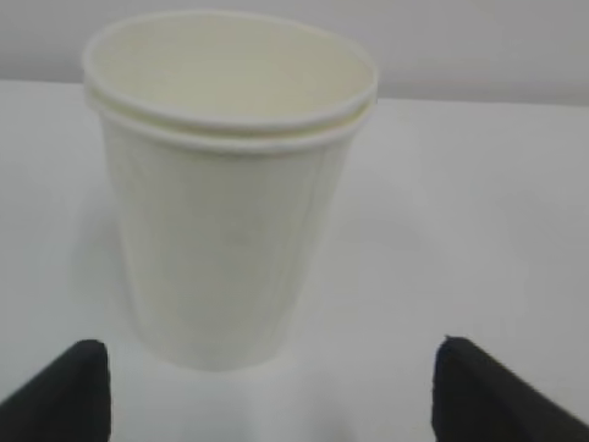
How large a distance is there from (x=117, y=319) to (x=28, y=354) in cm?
2.8

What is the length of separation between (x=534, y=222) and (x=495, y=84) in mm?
150

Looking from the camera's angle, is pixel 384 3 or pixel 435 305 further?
pixel 384 3

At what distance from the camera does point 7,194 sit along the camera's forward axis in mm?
233

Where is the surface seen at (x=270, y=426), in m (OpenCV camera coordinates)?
(-0.006, 0.056, 0.162)

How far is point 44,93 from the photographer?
31.2cm

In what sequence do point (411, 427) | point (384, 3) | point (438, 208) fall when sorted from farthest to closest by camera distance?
point (384, 3), point (438, 208), point (411, 427)

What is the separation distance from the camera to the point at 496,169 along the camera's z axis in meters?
0.303

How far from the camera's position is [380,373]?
184mm

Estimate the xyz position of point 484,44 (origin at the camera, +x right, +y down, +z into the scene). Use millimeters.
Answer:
(112, -105, 367)

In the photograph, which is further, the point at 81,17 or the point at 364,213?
the point at 81,17

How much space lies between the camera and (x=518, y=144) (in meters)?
0.330

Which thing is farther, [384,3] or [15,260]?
[384,3]

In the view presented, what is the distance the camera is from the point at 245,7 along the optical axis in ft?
1.093

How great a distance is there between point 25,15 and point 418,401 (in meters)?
0.284

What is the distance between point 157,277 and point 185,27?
0.071m

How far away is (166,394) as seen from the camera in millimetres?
166

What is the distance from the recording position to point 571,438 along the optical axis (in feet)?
0.265

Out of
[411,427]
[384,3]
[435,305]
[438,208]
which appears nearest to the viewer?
[411,427]

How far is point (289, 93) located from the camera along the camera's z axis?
17.9 centimetres

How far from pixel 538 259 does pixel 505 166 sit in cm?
7.6

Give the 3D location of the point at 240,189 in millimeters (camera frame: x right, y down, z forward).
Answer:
(-12, -7, 133)

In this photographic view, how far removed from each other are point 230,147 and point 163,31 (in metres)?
0.059
